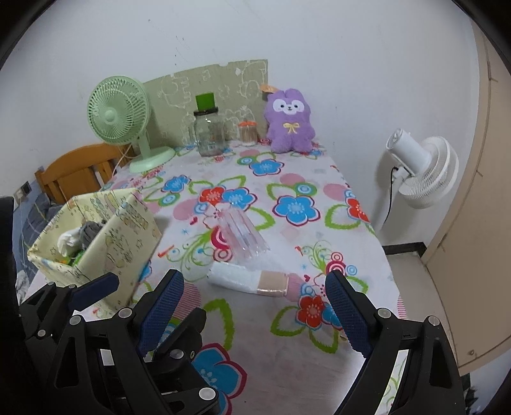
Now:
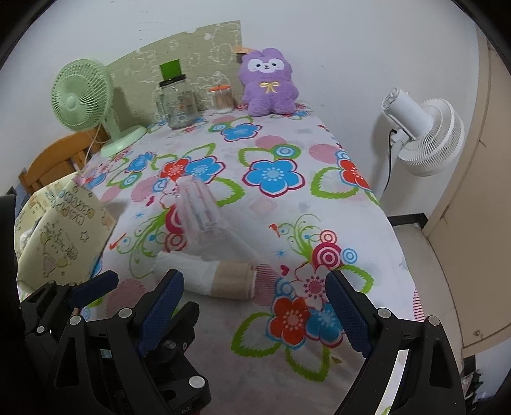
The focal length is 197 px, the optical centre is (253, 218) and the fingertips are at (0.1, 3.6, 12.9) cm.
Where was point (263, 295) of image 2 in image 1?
[292, 294]
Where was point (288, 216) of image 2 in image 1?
[308, 241]
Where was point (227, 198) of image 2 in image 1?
[262, 225]
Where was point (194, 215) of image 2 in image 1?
[241, 236]
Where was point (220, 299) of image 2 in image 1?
[262, 296]
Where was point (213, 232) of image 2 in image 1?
[255, 249]
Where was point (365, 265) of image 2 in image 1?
[362, 277]
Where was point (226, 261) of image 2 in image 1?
[266, 270]
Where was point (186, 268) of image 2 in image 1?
[237, 274]
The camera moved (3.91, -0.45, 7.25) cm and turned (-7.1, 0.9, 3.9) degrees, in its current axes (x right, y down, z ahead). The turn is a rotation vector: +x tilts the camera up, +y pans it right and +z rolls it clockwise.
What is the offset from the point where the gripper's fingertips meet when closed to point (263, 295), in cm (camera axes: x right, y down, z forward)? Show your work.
Same point in image 1: (292, 294)
Lens distortion: too large to triangulate
Estimated depth ~ 15.3 cm
Right of the camera ~ 0.8 cm
Down from the camera ~ 6.3 cm
Offset = (right, down, depth) - fingertips = (0.8, 6.3, 15.3) - (0.1, 3.6, 12.9) = (0.7, 2.7, 2.4) cm
Between the fingers? no
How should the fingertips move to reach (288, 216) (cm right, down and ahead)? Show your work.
Same point in image 1: (308, 241)
Lens distortion: too large to triangulate
Estimated depth ~ 20.6 cm
Right of the camera = (x - centre x) * depth / focal length = (288 - 253) * 20.6 / 197 = 3.7 cm
Down from the camera = (y - centre y) * depth / focal length = (216 - 218) * 20.6 / 197 = -0.2 cm
Offset = (right, down, depth) - fingertips = (3.7, -0.2, 20.6) - (0.1, 3.6, 12.9) = (3.6, -3.8, 7.7) cm
Between the fingers? no
